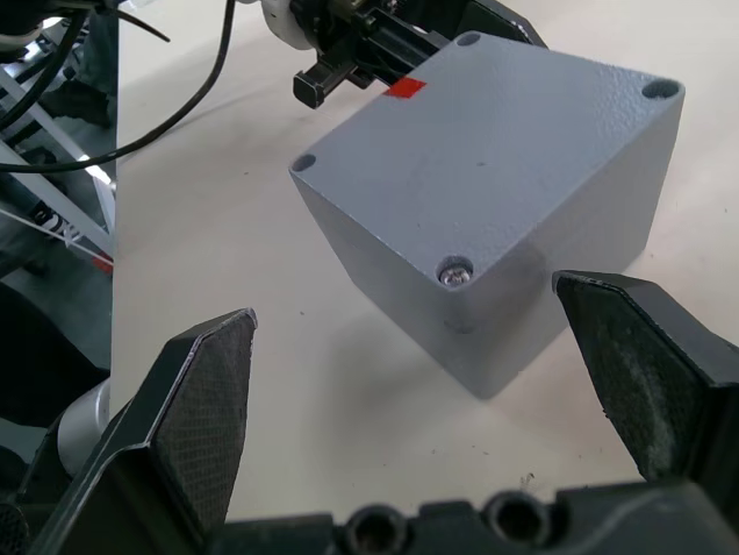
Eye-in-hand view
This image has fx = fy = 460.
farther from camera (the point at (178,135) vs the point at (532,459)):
The point at (178,135).
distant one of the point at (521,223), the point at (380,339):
The point at (380,339).
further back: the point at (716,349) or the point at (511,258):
The point at (511,258).
